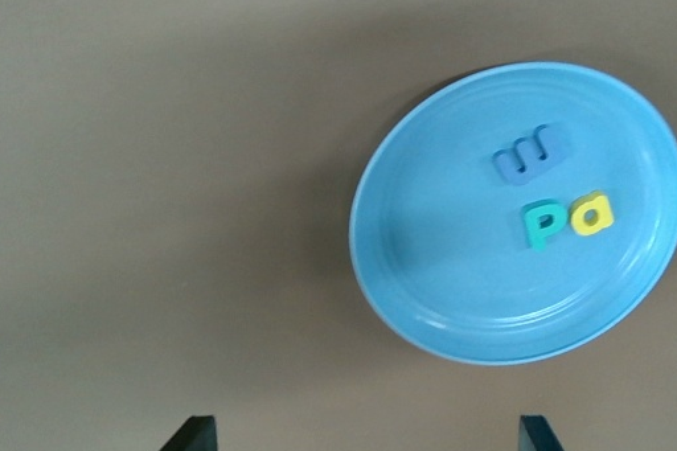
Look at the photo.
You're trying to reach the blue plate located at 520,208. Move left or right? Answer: right
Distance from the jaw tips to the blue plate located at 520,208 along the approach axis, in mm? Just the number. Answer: 152
